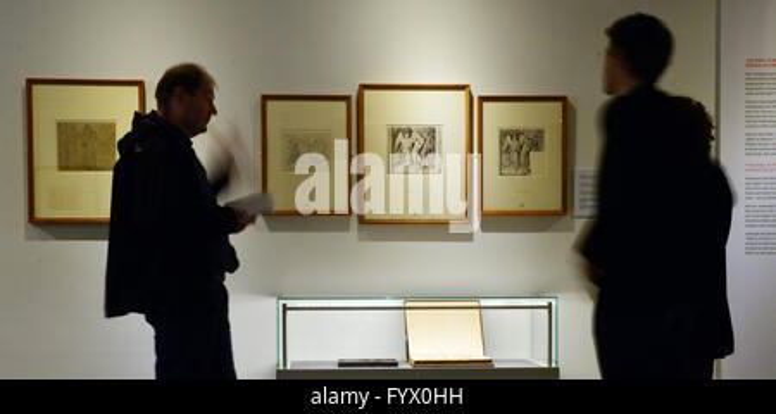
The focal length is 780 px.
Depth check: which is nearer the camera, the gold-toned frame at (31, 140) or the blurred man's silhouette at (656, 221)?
blurred man's silhouette
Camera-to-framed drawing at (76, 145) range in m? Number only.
3.35
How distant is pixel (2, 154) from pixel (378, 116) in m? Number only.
1.69
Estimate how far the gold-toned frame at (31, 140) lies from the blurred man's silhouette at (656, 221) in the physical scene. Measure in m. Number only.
2.61
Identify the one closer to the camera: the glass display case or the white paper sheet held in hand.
white paper sheet held in hand
